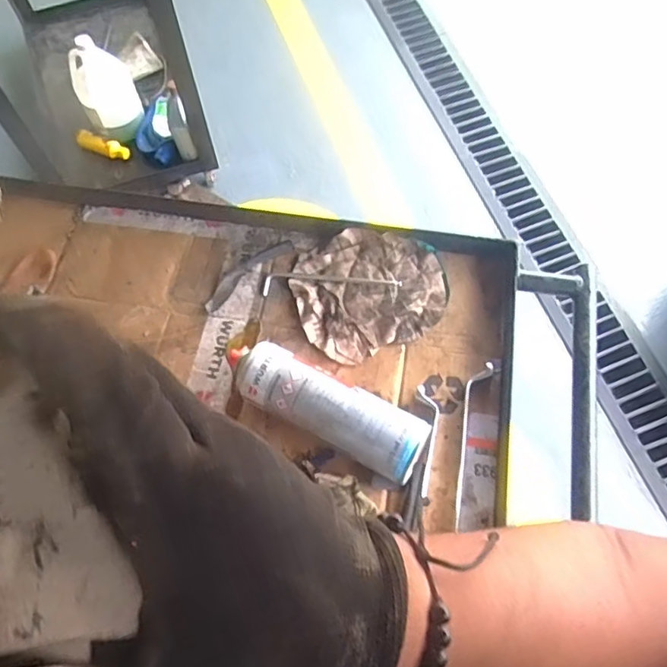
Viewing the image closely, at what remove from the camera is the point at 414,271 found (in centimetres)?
68.0

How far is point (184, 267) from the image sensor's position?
71.0 centimetres

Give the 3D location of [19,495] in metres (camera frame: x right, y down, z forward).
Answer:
(-0.081, 0.042, 0.151)

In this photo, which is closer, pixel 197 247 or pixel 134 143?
pixel 197 247

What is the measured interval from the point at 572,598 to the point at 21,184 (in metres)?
0.790

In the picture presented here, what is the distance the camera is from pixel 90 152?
1703mm

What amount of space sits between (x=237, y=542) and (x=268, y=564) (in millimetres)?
11

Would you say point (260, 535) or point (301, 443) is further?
point (301, 443)

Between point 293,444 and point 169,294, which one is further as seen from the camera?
point 169,294

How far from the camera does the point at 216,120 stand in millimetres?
1755

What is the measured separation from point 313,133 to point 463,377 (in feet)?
4.638

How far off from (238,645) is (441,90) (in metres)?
2.019

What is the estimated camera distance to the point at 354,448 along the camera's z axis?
22.27 inches

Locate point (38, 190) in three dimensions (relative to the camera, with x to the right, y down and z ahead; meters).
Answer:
(-0.384, -0.186, 0.764)

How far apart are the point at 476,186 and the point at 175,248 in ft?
3.960

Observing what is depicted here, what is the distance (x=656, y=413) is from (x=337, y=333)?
1092 mm

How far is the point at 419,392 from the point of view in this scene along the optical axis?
61.7 centimetres

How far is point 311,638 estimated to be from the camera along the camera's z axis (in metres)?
0.160

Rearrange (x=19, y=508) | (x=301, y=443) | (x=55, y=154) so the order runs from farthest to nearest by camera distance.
(x=55, y=154), (x=301, y=443), (x=19, y=508)

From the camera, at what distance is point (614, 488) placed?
1.353 m

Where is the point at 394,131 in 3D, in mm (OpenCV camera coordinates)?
(181, -595, 1721)

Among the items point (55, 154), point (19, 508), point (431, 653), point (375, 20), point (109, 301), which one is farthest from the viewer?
point (375, 20)

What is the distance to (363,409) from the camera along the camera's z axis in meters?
0.561
